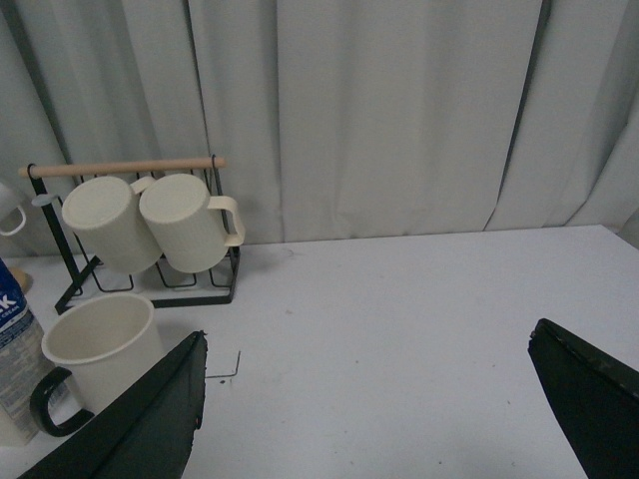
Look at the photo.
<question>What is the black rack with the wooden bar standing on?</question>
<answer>On the white table</answer>
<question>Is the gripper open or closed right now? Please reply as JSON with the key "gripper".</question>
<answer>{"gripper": "open"}</answer>
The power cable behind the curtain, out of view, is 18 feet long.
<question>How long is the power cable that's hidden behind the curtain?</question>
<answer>18 feet</answer>
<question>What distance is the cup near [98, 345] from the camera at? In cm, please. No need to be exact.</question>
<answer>40cm</answer>
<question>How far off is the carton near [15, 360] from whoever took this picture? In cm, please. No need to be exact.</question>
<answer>32cm</answer>
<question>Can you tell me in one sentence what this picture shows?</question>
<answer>A gripper's dark jaws reach over a white table with cream mugs on and in front of a black rack at the left, and a pale curtain behind.</answer>
